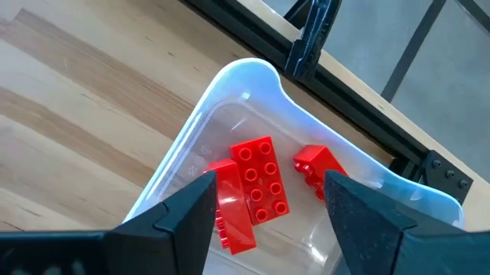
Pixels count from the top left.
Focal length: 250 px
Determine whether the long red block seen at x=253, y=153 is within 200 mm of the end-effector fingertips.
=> Yes.
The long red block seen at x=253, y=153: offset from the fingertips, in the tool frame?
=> 8 mm left; 20 mm down; 75 mm forward.
